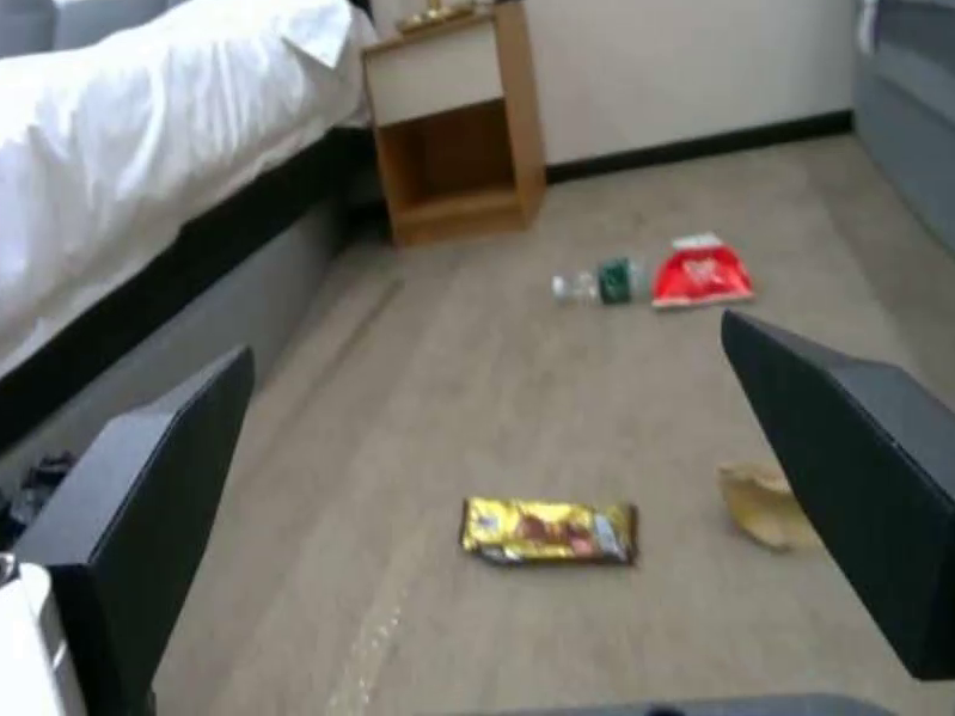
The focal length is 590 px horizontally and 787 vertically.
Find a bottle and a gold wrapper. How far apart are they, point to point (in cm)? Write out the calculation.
Bottle: pixel (620, 281), depth ≈ 109.3 cm
Gold wrapper: pixel (504, 532), depth ≈ 69.3 cm
Gap across the image ≈ 33.9 cm
Depth gap = 109.3 − 69.3 = 40.0 cm
Straight-line distance = √(gap across the image² + depth gap²) = √(33.9² + 40.0²) = 52.4 cm
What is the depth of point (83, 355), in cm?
87.1
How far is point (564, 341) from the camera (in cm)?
105.2
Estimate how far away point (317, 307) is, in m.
1.498
